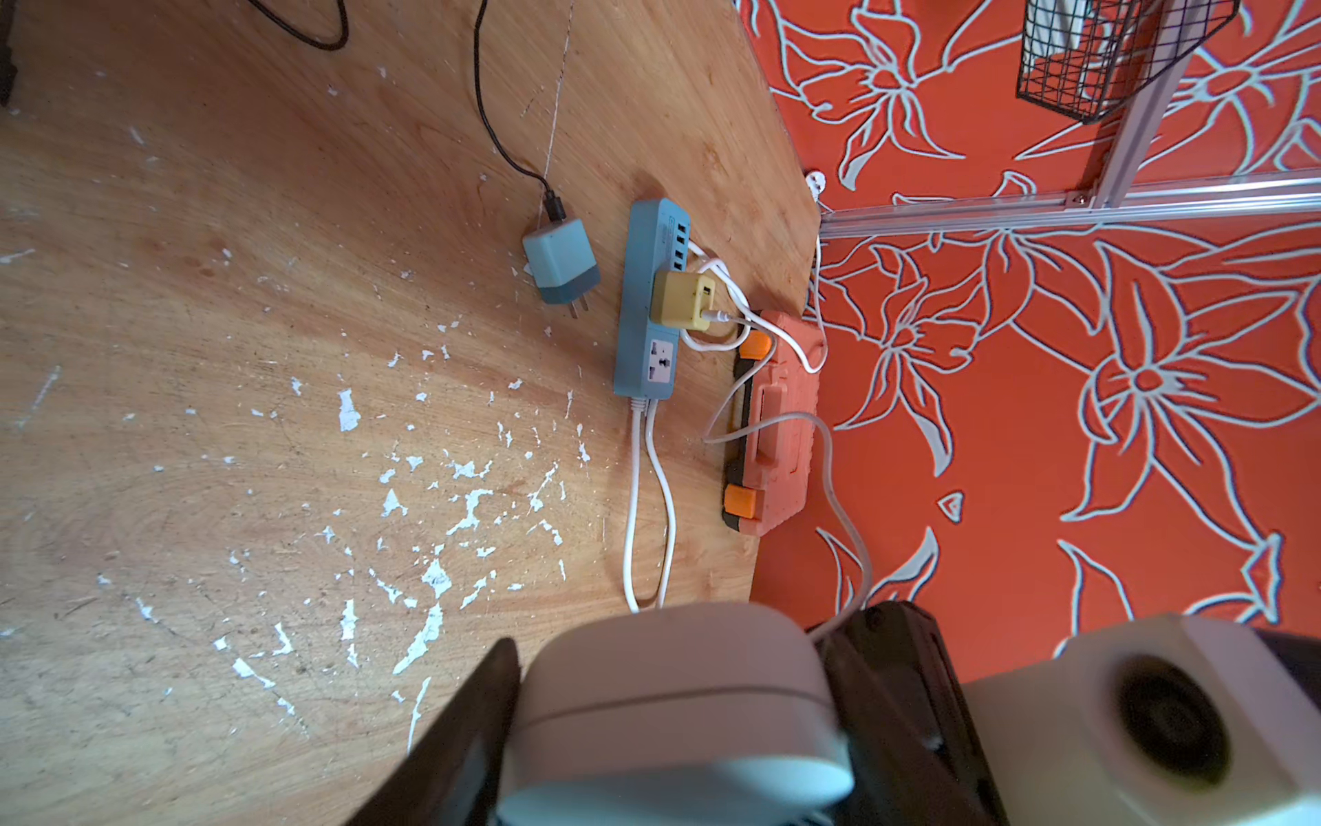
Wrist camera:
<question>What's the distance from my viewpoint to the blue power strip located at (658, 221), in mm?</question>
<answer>385 millimetres</answer>
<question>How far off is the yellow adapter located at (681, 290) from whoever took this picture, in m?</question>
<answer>0.368 metres</answer>
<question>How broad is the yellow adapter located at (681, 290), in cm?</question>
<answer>4.9 centimetres</answer>
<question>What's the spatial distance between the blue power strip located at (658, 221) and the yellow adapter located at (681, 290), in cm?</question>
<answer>6.3 centimetres</answer>
